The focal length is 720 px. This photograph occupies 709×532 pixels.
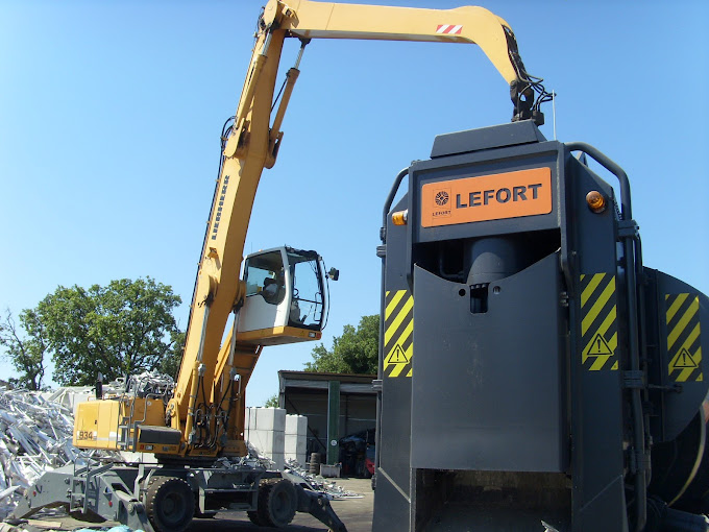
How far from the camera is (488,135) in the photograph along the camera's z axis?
4.01m

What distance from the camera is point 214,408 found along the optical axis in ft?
38.6

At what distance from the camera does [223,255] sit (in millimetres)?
11891

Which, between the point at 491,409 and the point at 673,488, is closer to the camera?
the point at 491,409

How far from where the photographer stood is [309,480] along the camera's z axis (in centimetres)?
1945

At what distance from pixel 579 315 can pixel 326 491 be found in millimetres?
15824

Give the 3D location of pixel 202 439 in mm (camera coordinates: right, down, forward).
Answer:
(-2424, 2774, 11539)

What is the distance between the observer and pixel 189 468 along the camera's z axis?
1102 cm

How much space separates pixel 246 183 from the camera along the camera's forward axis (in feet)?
39.7

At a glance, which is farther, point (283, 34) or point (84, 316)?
point (84, 316)

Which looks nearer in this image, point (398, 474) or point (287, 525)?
point (398, 474)

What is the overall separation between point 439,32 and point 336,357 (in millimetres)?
42382

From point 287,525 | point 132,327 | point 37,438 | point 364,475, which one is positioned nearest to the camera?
point 287,525

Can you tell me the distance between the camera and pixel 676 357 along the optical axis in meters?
3.84

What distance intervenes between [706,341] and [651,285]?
1.36 feet

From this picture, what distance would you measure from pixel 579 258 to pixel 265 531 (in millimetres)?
9575

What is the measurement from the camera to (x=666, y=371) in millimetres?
3828

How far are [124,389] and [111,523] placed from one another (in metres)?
2.27

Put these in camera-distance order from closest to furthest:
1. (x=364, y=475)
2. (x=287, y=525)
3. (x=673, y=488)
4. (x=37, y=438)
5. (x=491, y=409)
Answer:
(x=491, y=409) < (x=673, y=488) < (x=287, y=525) < (x=37, y=438) < (x=364, y=475)

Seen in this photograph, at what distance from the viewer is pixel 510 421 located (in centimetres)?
353

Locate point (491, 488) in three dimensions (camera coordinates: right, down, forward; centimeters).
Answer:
(73, 118, 382)

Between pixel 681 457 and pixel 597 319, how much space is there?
1136mm

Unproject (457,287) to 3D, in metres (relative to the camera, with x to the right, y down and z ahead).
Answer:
(0.54, 0.11, 3.79)
